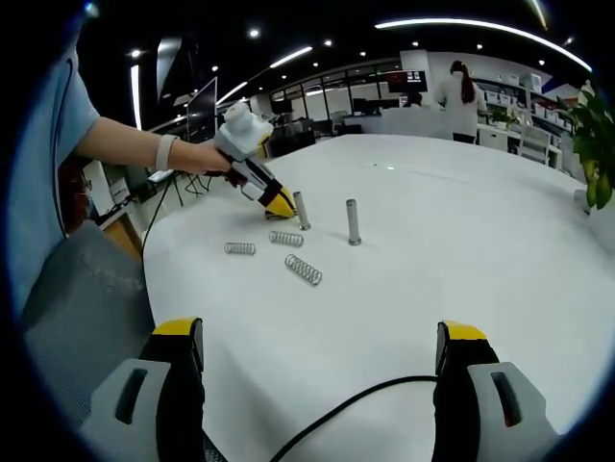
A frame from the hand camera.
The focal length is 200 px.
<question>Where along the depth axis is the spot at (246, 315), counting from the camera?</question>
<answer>19.2 cm</answer>
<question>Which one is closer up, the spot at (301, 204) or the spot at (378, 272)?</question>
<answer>the spot at (378, 272)</answer>
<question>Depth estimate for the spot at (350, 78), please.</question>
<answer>434.3 cm</answer>
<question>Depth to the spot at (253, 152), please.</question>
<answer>28.8 cm</answer>
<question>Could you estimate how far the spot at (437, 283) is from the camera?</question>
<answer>17.7 cm</answer>
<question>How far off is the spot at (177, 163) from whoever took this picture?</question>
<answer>24.6 cm</answer>
